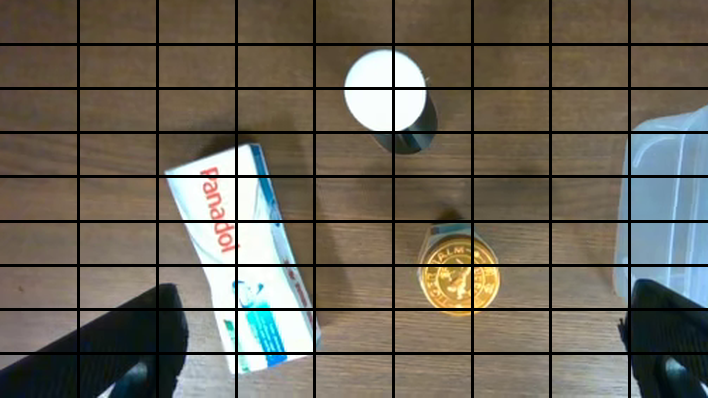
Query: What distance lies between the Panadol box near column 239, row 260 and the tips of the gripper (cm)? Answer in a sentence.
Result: The Panadol box near column 239, row 260 is 17.9 centimeters away.
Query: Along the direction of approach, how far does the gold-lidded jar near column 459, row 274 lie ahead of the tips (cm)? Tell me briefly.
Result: 10.3 centimeters or so.
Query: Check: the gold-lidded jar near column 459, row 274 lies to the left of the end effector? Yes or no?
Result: no
